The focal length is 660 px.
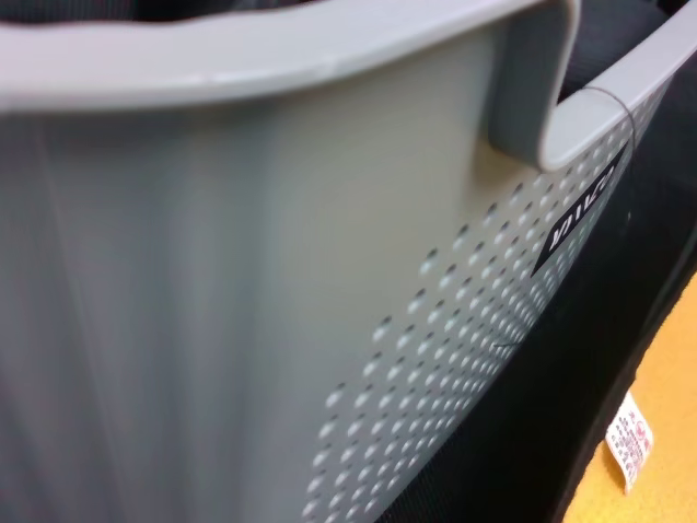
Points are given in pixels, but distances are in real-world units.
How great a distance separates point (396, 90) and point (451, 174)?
0.032 meters

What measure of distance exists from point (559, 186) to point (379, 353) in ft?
0.242

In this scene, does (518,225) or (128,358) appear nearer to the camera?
(128,358)

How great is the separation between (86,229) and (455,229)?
8.1 cm

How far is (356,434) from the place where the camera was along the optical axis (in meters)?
0.156

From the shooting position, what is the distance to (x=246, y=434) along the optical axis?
0.108 m

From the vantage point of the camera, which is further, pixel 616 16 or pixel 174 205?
pixel 616 16

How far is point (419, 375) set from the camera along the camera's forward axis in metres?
0.171

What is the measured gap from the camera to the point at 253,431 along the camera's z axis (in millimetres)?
109

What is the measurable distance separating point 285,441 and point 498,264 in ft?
0.253

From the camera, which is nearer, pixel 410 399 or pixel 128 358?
pixel 128 358

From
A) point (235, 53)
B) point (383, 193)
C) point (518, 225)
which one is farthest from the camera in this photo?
point (518, 225)

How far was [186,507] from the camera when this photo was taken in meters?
0.113

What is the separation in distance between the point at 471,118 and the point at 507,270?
81 millimetres

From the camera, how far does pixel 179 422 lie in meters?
0.096

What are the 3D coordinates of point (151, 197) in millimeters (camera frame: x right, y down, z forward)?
(-20, -6, 67)

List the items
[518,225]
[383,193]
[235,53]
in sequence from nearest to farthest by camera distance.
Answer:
1. [235,53]
2. [383,193]
3. [518,225]

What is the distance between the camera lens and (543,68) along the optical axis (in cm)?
10.1

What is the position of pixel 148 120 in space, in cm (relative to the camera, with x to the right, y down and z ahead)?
(-1.8, -1.3, 6.1)

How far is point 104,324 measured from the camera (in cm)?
7.8

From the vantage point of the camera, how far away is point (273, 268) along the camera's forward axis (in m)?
0.087

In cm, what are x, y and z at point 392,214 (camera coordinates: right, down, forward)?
(0.7, -0.7, 10.6)

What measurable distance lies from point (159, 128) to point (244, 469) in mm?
72
